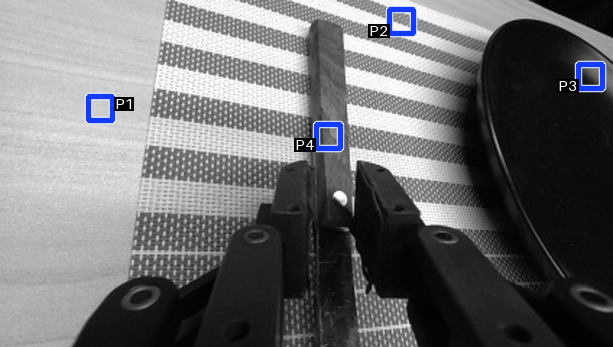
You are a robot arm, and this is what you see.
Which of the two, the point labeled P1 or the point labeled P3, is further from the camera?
point labeled P3
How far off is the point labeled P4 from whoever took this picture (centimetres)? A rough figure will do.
10
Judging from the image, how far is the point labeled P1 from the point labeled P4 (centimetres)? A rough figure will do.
8
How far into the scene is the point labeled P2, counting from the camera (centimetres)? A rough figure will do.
19
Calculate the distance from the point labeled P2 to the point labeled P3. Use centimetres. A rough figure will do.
14
